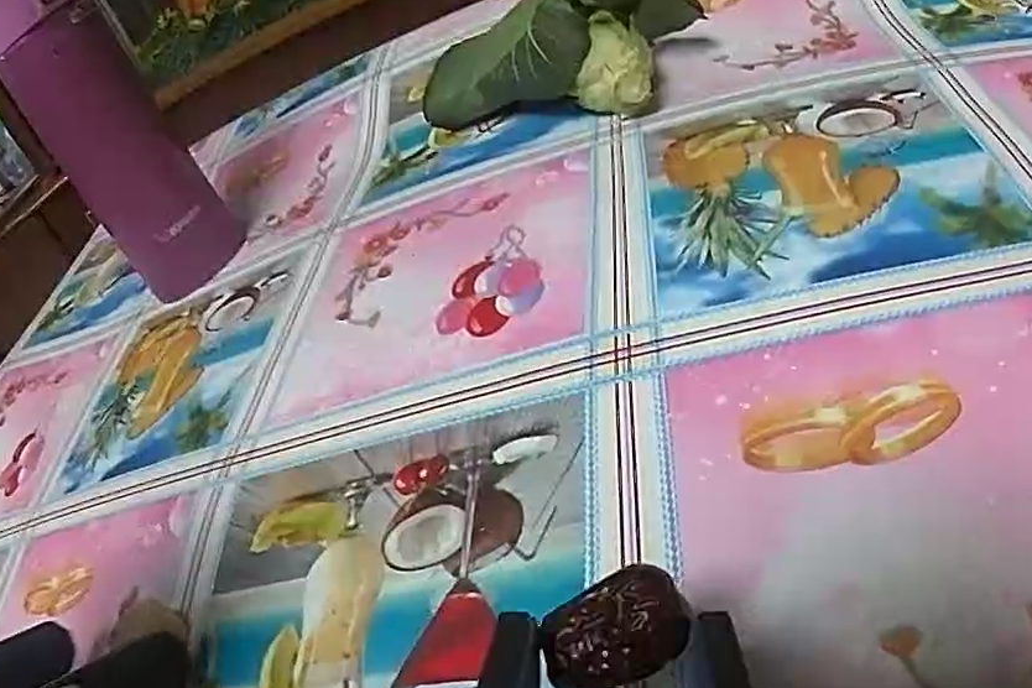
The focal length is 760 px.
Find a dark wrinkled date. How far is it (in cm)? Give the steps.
Pixel: (626, 627)
Opposite edges: (590, 586), (637, 680)
Size in pixels = √((637 − 590)² + (680 − 586)²) = 105 px
True size ≈ 1.7 cm
Depth = focal length × true size ÷ size in pixels = 760 × 1.7 ÷ 105 = 12.3 cm
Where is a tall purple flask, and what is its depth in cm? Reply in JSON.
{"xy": [62, 63], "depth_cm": 25.8}
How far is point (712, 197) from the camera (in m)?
0.25
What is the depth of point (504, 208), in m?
0.29
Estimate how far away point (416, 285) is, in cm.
27.6
